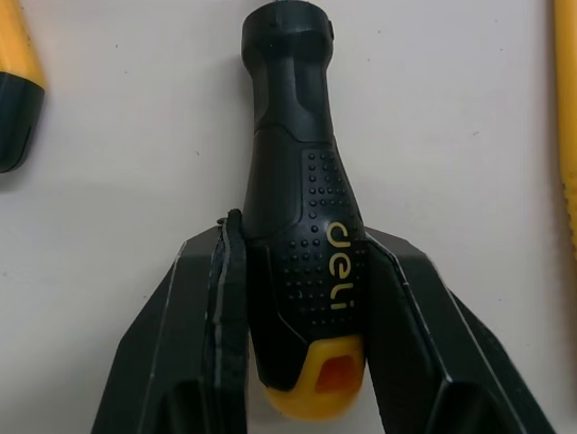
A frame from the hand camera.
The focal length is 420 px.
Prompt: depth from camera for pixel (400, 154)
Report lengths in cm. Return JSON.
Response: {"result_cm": 11.8}

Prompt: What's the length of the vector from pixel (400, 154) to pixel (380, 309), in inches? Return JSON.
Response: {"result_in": 2.2}

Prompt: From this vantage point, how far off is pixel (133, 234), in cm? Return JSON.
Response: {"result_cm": 11.1}

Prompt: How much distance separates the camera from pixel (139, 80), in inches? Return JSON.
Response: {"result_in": 4.4}

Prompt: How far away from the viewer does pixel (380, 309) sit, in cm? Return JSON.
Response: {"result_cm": 7.5}

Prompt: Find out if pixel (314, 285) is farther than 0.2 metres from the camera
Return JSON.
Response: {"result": false}

